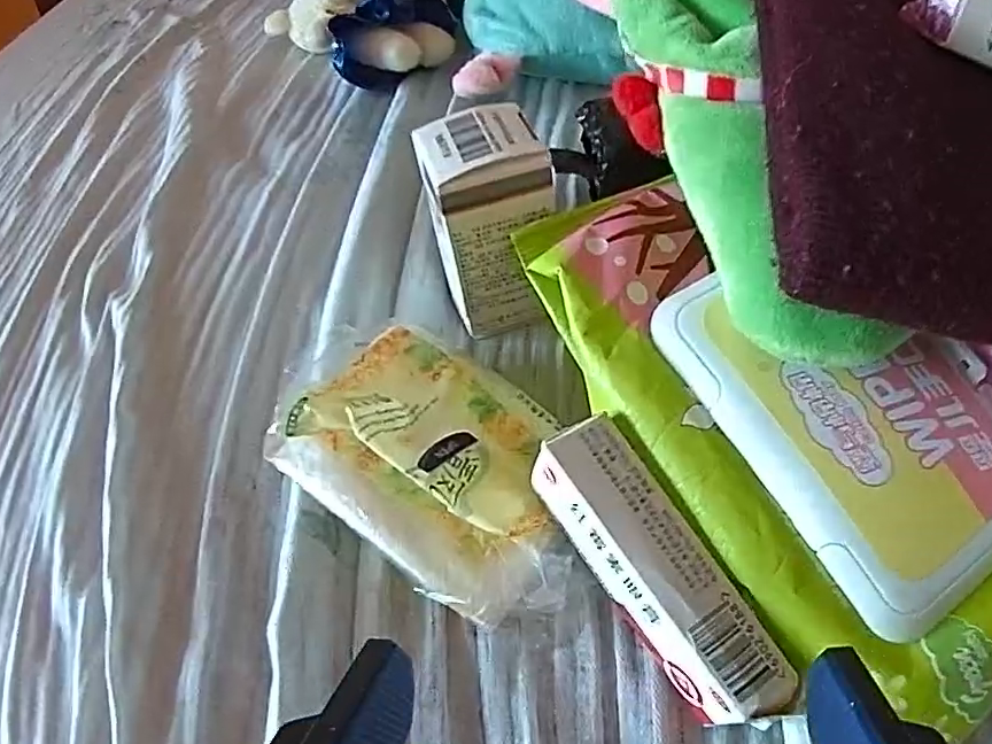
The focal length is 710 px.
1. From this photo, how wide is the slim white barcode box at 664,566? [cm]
Best guess: 2cm.
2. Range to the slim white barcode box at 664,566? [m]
Roughly 0.14m.
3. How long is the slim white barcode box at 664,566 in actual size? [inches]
Estimated 3in.
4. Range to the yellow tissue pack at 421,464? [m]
0.16m, roughly.
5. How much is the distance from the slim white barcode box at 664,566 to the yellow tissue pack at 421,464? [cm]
The distance is about 6cm.
